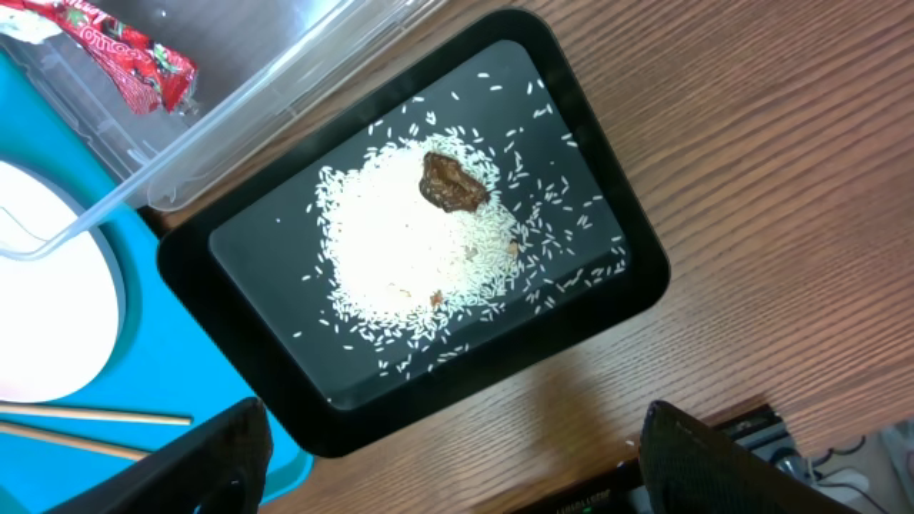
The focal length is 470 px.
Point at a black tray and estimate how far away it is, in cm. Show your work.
Pixel: (230, 256)
Endpoints: (216, 342), (606, 141)
Size in the image = sqrt((606 - 216)^2 + (342 - 141)^2) = 439 px
Real size: about 28.0 cm
Depth = focal length * real size / size in the image = 470 * 28.0 / 439 = 30.0 cm
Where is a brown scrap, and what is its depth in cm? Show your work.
Pixel: (452, 190)
Endpoints: (424, 164), (474, 211)
Size in the image = sqrt((474 - 424)^2 + (211 - 164)^2) = 69 px
Real size: about 4.3 cm
Depth = focal length * real size / size in the image = 470 * 4.3 / 69 = 29.3 cm
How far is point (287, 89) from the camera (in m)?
0.269
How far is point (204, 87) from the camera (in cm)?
28.9
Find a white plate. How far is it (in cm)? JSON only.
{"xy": [62, 290], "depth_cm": 33.4}
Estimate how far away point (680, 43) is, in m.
0.264
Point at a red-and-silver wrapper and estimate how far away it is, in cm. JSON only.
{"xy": [150, 72], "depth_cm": 23.9}
